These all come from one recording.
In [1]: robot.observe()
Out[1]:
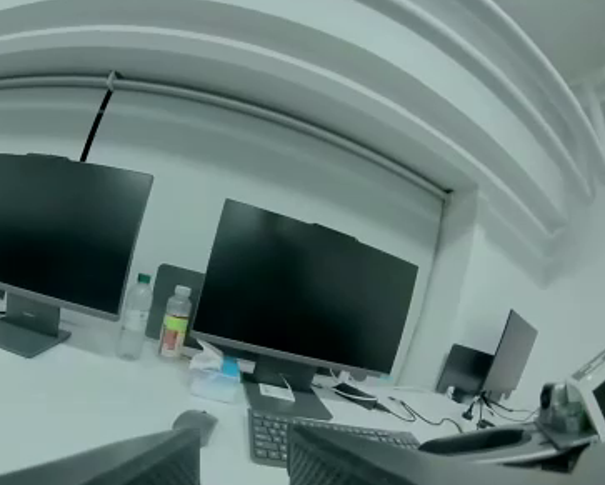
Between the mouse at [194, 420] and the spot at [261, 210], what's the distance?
About 451 mm
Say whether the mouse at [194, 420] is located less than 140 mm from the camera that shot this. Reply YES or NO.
NO
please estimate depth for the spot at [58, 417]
About 194 mm
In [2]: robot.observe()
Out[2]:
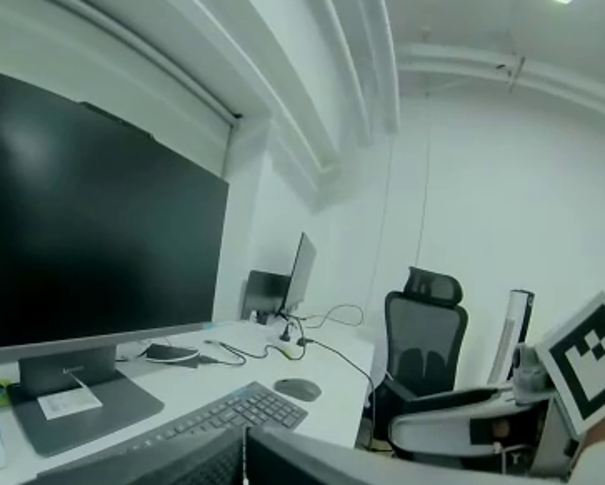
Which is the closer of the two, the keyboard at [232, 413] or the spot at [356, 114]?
The keyboard at [232, 413]
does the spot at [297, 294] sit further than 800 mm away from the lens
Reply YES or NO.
YES
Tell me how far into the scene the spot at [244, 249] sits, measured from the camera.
About 1149 mm
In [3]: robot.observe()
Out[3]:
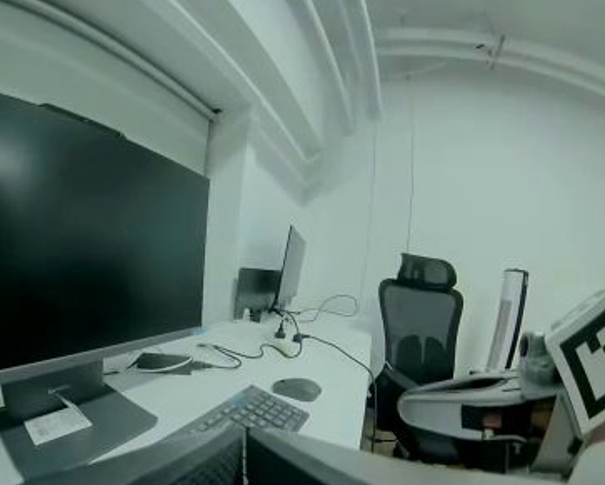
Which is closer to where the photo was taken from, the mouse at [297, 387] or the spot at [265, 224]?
The mouse at [297, 387]
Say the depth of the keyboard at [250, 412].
About 345 mm
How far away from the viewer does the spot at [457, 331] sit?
About 1291 mm
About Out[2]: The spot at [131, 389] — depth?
About 317 mm
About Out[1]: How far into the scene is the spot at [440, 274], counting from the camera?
About 1287 mm
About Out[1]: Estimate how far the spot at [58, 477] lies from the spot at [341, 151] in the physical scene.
About 1329 mm
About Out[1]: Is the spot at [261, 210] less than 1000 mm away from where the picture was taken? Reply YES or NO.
YES
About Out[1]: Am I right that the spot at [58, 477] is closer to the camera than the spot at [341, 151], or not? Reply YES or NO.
YES
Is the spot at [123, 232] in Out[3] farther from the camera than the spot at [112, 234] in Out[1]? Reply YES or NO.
NO
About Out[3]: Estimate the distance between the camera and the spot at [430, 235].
About 2025 mm
